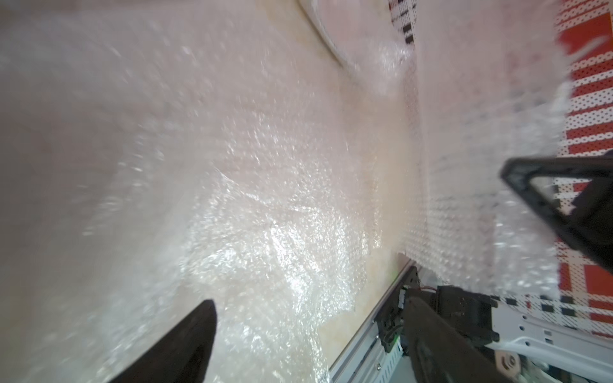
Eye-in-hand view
- How much reach is still needed along the approach axis to get level with the flat wrap at (265,214)?
- 13.7 cm
- Before grasping the flat wrap at (265,214), does the gripper need to go left? Yes or no?
- Yes
